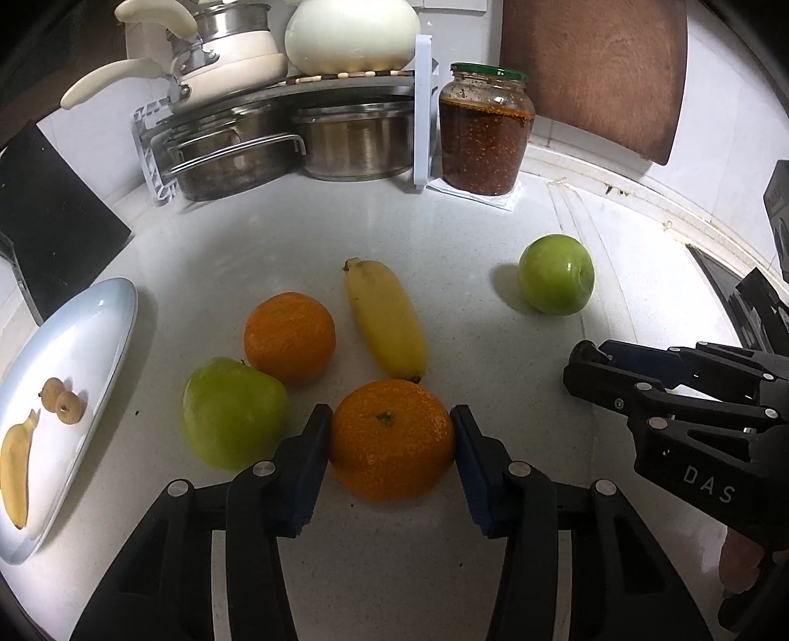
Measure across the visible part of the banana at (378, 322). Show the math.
Real size ≈ 3.0 cm
Edge pixels: (360, 332), (412, 305)
Size in pixels = √((412 − 360)² + (332 − 305)²) = 59 px
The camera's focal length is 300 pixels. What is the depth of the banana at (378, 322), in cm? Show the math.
Distance = focal length × real size ÷ size in pixels = 300 × 3.0 ÷ 59 = 15.3 cm
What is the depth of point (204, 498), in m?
0.065
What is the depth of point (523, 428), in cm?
13.0
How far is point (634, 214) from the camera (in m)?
0.314
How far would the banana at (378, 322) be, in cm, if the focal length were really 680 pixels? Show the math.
Distance = focal length × real size ÷ size in pixels = 680 × 3.0 ÷ 59 = 34.6 cm
